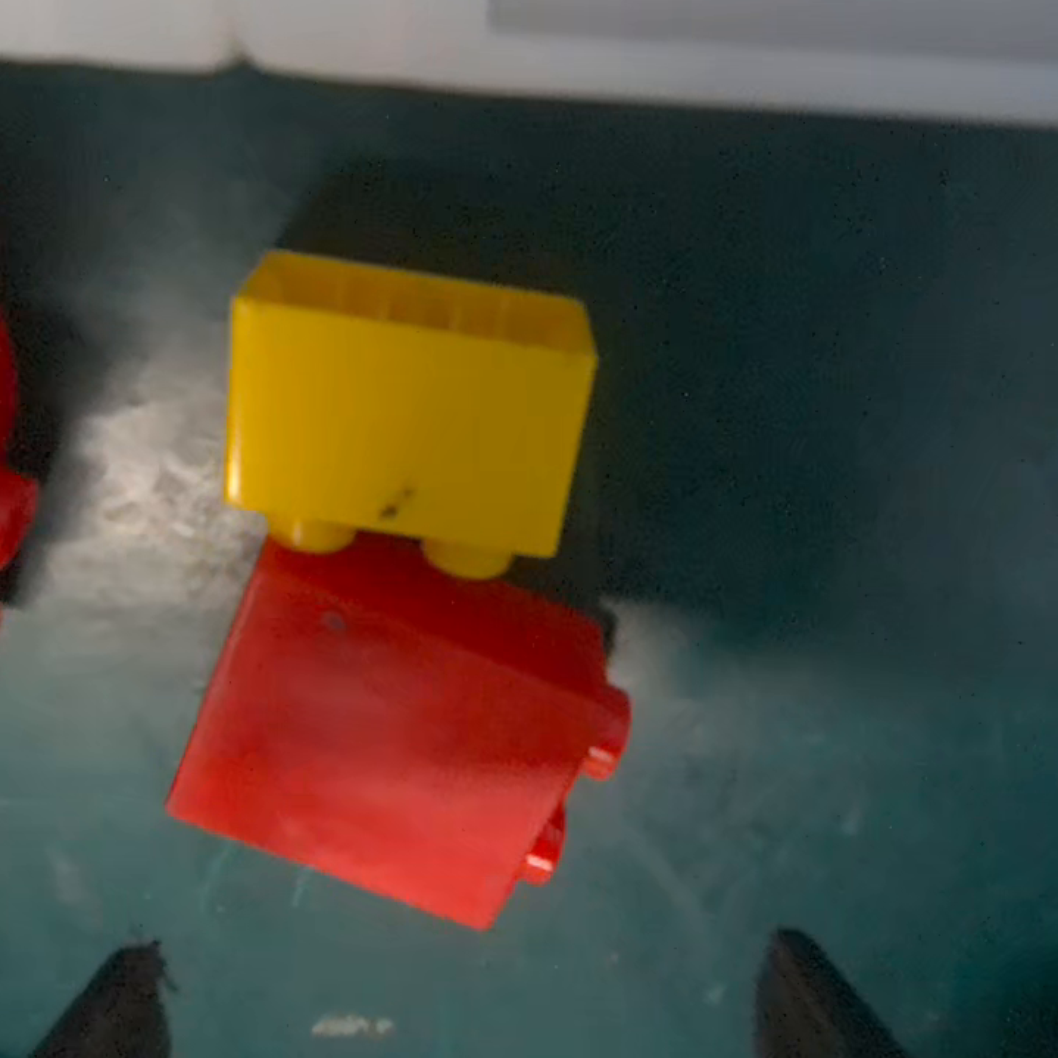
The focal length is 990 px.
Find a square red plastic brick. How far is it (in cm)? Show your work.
Pixel: (408, 715)
Endpoints: (223, 654), (573, 785)
Apparent span = sqrt((573 - 223)**2 + (785 - 654)**2) = 374 px
Real span ~ 3.8 cm
Depth = focal length * real span / apparent span = 990 * 3.8 / 374 = 10.1 cm
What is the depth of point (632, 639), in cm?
11.5
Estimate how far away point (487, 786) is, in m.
0.10
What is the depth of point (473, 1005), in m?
0.14
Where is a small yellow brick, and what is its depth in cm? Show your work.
Pixel: (408, 392)
Endpoints: (230, 390), (579, 446)
Apparent span = sqrt((579 - 230)**2 + (446 - 390)**2) = 353 px
Real span ~ 3.2 cm
Depth = focal length * real span / apparent span = 990 * 3.2 / 353 = 9.0 cm
